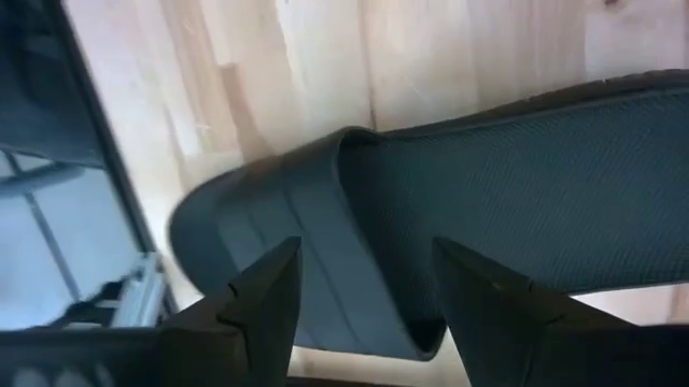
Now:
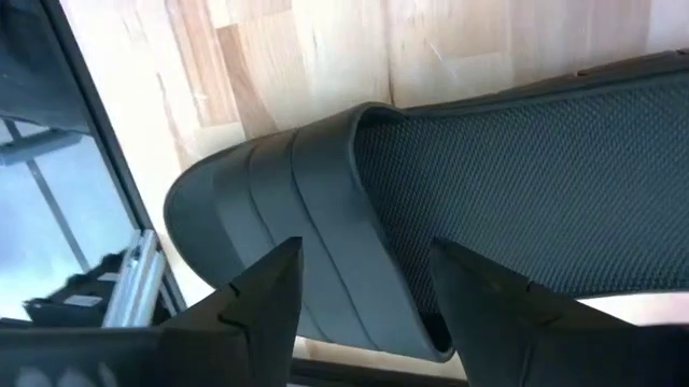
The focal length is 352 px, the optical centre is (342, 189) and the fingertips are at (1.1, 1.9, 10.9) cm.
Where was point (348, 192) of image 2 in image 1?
[335, 205]
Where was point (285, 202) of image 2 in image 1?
[279, 214]
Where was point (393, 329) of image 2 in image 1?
[380, 332]
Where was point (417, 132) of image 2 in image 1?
[393, 152]
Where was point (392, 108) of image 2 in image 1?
[371, 131]
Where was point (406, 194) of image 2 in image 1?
[386, 207]
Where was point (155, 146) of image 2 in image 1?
[160, 172]
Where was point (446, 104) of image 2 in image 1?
[418, 127]
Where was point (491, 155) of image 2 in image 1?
[460, 169]
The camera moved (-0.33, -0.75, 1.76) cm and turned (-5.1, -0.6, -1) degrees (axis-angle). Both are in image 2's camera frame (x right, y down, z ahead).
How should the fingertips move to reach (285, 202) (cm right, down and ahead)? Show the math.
In image 1: (279, 214)
Lens distortion: small
With the camera's turn undone = (279, 214) rotated by (5.1, 0.6, 1) degrees = (283, 182)
Disparity in y = 182 - 202 = -20 px
Pixels from centre = 182 - 189 = -7 px
Depth = (focal length · move down - pixels from centre · move ahead) / disparity = (352 · (-0.75) - (-7) · 1.76) / (-20) = (-264 - (-12.32)) / (-20) = -251.68 / (-20) = 12.6 cm
Right of the camera = (x - centre x) · depth / focal length = (285 - 342) · 12.6 / 352 = -2.0 cm
Down from the camera = (y - centre y) · depth / focal length = (202 - 189) · 12.6 / 352 = 0.5 cm
From the fingertips = (right, down, depth) - fingertips = (-2.0, 0.5, 12.6) - (1.1, 1.9, 10.9) = (-3.1, -1.4, 1.7) cm
Between the fingers? no
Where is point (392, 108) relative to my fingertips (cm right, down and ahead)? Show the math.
In image 1: (371, 131)
Lens distortion: small
With the camera's turn undone = (371, 131) rotated by (5.1, 0.6, 1) degrees = (377, 99)
Disparity in x = 377 - 392 = -15 px
Pixels from centre = 377 - 342 = 35 px
Depth = (focal length · move right - pixels from centre · move ahead) / disparity = (352 · (-0.33) - 35 · 1.76) / (-15) = (-116.16 - 61.6) / (-15) = -177.76 / (-15) = 11.9 cm
Right of the camera = (x - centre x) · depth / focal length = (392 - 342) · 11.9 / 352 = 1.7 cm
Down from the camera = (y - centre y) · depth / focal length = (108 - 189) · 11.9 / 352 = -2.7 cm
From the fingertips = (right, down, depth) - fingertips = (1.7, -2.7, 11.9) - (1.1, 1.9, 10.9) = (0.6, -4.6, 1.0) cm
Between the fingers? no
